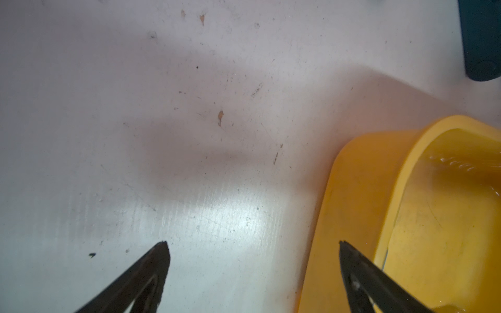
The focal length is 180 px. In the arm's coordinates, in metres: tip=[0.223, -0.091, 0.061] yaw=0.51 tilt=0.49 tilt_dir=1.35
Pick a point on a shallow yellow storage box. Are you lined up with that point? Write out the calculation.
Shallow yellow storage box: at (411, 203)
Going straight down, the gripper lands at: (230, 213)
Gap right in the image ≈ 0.216 m
Gap up in the image ≈ -0.019 m, ignoring height (the point only appears above the landing spot because of the viewpoint)
Image right, in the arm's axes = (cos(yaw), sin(yaw)) = (cos(0.51), sin(0.51)) = (0.873, 0.488)
Image up, in the arm's axes = (-sin(yaw), cos(yaw)) = (-0.488, 0.873)
Move = gap right × image right + gap up × image up = 0.216 × (0.873, 0.488) + (-0.019) × (-0.488, 0.873) = (0.198, 0.089) m
New position = tip + move = (0.223, -0.091) + (0.198, 0.089) = (0.421, -0.002) m
Distance to move = √(0.198² + 0.089²) = 0.217 m
Lined up (within 0.02 m)? 0.217 ≥ 0.02, so no
